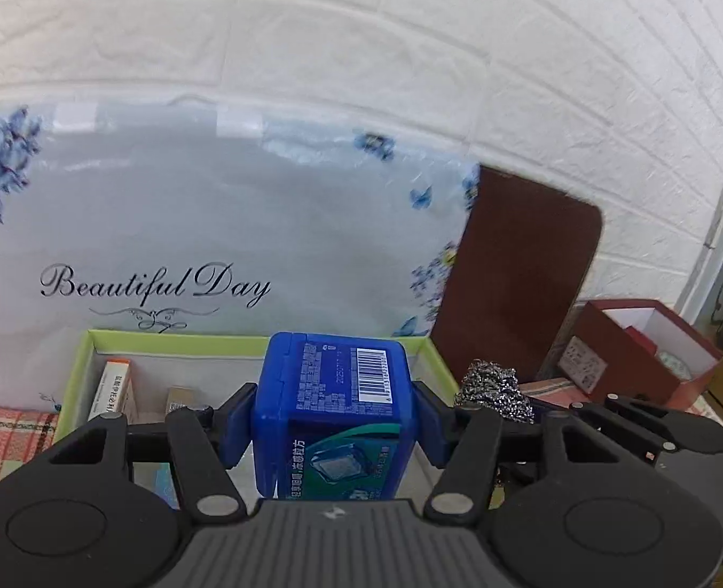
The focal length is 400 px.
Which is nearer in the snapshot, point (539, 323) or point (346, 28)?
point (346, 28)

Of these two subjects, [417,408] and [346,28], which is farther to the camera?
[346,28]

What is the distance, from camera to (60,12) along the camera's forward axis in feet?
0.48

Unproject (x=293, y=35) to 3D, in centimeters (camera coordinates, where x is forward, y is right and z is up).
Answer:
(21.7, -4.1, 17.0)

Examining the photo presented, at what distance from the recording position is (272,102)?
0.776 feet

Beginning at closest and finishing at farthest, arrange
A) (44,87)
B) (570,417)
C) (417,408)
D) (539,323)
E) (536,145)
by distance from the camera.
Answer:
(570,417) < (417,408) < (44,87) < (536,145) < (539,323)

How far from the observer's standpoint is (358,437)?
119 millimetres

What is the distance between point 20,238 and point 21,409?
0.567 feet

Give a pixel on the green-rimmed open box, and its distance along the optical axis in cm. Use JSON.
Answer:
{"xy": [179, 341], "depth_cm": 26.5}

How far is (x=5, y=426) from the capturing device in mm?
221

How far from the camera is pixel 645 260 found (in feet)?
1.69

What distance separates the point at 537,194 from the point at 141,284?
33.7 centimetres

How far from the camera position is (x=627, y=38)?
0.974ft

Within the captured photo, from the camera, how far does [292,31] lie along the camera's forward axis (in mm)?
216

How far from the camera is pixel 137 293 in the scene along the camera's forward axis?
0.24 meters

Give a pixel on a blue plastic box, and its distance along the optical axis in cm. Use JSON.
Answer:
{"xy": [334, 412], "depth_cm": 12.0}

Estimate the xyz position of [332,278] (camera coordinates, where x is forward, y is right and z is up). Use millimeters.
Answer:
(296, -22, 12)

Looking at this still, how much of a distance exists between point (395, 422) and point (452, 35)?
277 millimetres

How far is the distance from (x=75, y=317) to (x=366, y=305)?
0.23 m
